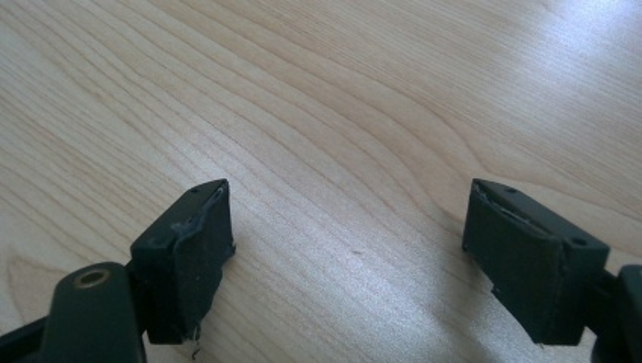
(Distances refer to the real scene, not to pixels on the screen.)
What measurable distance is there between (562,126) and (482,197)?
0.252 feet

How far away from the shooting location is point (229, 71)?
0.14 metres

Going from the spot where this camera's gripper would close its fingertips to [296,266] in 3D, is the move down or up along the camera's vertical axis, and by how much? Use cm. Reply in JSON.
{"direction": "down", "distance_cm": 2.0}

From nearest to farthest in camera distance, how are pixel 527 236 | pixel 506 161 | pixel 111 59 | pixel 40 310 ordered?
pixel 527 236
pixel 40 310
pixel 506 161
pixel 111 59

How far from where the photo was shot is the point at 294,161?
12.1cm

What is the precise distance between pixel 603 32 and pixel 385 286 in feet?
0.53

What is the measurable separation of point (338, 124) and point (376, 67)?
0.119ft

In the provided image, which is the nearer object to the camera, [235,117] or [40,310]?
[40,310]

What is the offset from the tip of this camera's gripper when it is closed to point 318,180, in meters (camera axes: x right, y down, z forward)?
(-0.009, -0.007, 0.005)

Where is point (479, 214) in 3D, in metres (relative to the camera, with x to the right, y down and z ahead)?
(0.040, 0.008, 0.083)

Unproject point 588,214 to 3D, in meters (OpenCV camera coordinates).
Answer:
(0.091, 0.011, 0.111)

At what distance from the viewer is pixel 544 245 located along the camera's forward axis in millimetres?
62

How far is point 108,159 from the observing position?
12.1cm

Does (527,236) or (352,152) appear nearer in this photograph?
(527,236)

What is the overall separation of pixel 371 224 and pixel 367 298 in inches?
0.94

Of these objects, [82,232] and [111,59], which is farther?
[111,59]

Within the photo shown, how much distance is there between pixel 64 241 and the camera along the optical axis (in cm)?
10.6

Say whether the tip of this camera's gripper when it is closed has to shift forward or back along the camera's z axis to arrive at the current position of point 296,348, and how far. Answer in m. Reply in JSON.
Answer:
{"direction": "back", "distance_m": 0.021}

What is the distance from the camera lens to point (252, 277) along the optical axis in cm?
10.1

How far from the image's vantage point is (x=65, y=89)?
137 mm

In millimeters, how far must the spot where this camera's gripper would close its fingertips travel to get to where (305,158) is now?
23

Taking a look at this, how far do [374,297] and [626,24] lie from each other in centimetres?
17.9

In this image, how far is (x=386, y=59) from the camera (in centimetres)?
14.6

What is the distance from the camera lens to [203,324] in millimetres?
95

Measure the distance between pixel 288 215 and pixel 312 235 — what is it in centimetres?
1.1

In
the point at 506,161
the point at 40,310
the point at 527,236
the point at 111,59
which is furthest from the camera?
the point at 111,59

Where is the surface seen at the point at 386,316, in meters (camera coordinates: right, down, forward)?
(0.019, 0.040, 0.095)
